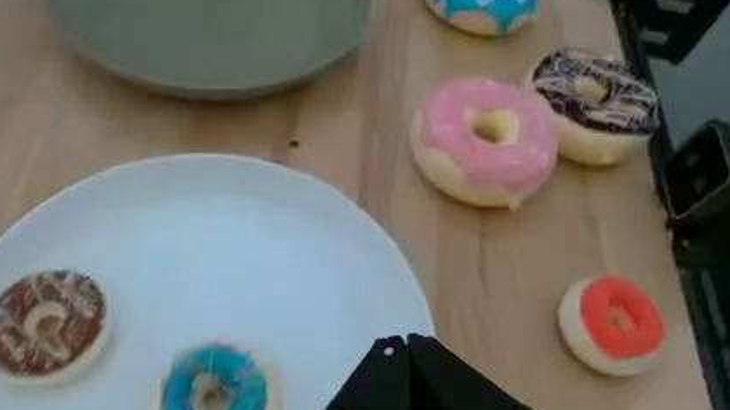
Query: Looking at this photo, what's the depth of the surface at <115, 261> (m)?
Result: The depth is 0.246 m.
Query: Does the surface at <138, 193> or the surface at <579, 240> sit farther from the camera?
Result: I think the surface at <579, 240>.
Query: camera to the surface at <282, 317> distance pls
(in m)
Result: The camera is 0.250 m from the surface at <282, 317>.
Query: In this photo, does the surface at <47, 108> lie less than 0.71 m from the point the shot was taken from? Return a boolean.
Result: true
